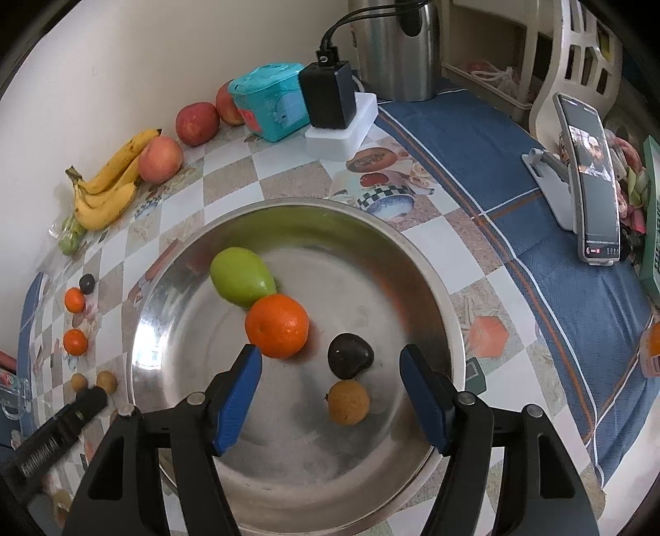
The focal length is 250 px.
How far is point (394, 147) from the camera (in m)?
0.234
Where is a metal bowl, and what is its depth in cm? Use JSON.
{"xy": [296, 471], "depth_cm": 13.1}
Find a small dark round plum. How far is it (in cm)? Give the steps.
Location: (349, 352)
Endpoints: (330, 367), (366, 342)
Size in pixels = sqrt((366 - 330)^2 + (367 - 342)^2) = 44 px
Physical size ≈ 2.6 cm
Distance = focal length * physical size / size in pixels = 250 * 2.6 / 44 = 14.8 cm
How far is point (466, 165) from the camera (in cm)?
21.0
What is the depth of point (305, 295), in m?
0.181
